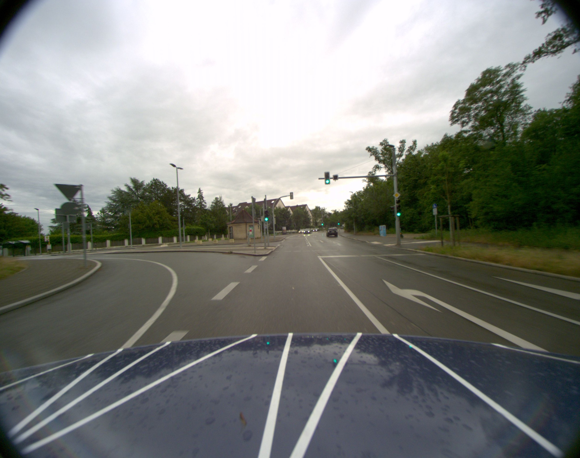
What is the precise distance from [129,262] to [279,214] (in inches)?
2331

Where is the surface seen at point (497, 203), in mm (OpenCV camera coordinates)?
(13184, -1789, 13001)

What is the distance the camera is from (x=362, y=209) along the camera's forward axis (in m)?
34.4

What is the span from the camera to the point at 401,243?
53.8ft

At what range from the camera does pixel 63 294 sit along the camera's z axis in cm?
577

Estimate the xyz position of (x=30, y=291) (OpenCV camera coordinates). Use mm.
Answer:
(-7432, 1726, 5801)

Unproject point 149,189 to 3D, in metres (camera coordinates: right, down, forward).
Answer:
(-35.11, -10.38, 50.57)

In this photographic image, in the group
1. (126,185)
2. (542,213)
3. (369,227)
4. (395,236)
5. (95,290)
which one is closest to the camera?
(95,290)

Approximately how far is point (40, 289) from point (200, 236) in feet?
143

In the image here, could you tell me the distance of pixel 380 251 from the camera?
13.8 metres

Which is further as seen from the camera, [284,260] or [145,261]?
[145,261]

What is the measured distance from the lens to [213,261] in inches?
454

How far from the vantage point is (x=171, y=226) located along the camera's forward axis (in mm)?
41909

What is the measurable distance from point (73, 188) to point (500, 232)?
76.5 ft

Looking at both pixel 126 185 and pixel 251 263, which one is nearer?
pixel 251 263

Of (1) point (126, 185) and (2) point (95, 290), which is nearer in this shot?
(2) point (95, 290)

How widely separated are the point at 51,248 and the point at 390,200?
2394 inches

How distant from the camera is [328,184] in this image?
54.4 ft

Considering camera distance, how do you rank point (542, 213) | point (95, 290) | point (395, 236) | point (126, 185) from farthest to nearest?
1. point (126, 185)
2. point (395, 236)
3. point (542, 213)
4. point (95, 290)

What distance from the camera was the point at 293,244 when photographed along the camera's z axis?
72.3 ft

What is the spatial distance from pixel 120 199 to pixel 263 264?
6295cm

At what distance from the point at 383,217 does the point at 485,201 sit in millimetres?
19793

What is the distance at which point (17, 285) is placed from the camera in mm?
6723
